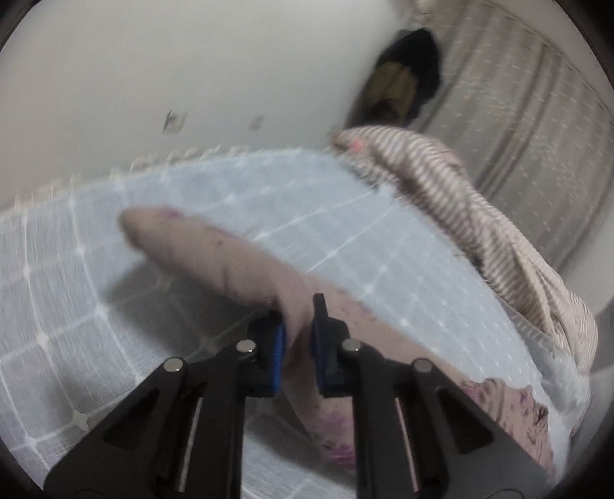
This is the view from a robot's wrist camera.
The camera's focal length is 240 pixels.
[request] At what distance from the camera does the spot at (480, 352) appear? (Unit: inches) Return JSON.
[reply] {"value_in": 11.6}
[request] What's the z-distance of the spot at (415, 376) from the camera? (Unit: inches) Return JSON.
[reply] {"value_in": 2.4}
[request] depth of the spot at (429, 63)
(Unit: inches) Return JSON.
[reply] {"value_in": 51.6}
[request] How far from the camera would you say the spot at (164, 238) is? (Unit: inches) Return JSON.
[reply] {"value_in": 4.2}
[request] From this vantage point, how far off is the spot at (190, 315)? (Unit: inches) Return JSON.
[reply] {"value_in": 6.5}
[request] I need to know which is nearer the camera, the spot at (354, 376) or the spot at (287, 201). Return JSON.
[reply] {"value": "spot at (354, 376)"}
